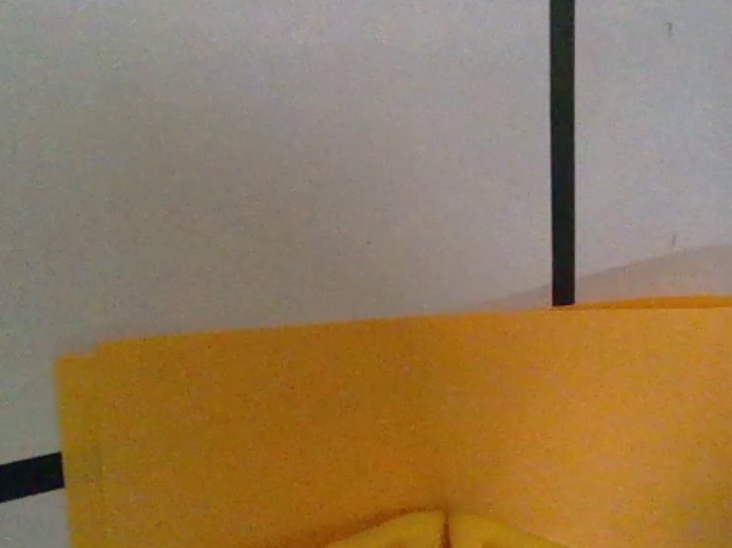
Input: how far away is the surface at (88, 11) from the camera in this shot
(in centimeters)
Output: 6.7 centimeters
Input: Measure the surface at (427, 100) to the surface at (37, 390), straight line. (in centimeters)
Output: 5.1 centimeters
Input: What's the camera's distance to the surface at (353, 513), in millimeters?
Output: 85 millimeters
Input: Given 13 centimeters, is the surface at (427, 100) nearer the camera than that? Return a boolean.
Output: true
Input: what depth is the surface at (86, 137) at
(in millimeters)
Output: 68 millimeters
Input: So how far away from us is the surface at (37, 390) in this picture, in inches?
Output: 2.8 inches
